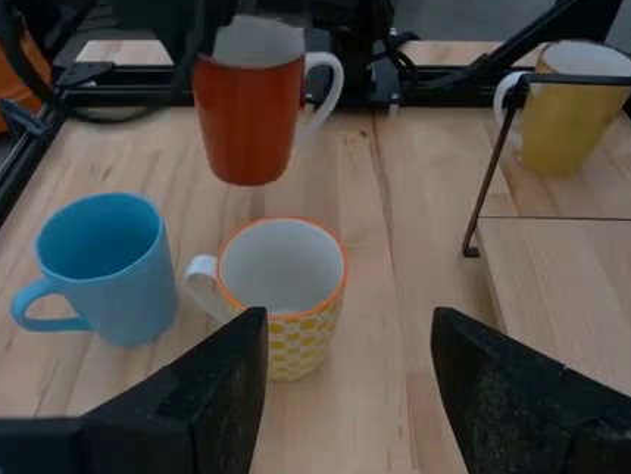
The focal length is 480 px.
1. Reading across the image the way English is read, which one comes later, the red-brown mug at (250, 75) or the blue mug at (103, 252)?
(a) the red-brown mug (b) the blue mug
(a) the red-brown mug
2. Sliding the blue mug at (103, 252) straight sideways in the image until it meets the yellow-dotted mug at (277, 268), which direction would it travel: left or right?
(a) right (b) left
(a) right
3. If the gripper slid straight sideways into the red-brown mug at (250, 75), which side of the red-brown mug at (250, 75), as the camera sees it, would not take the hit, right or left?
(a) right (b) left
(b) left
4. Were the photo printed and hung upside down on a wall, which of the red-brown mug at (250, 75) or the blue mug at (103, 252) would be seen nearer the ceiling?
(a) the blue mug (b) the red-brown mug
(a) the blue mug
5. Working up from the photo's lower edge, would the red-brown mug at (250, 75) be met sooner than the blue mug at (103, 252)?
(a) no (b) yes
(a) no
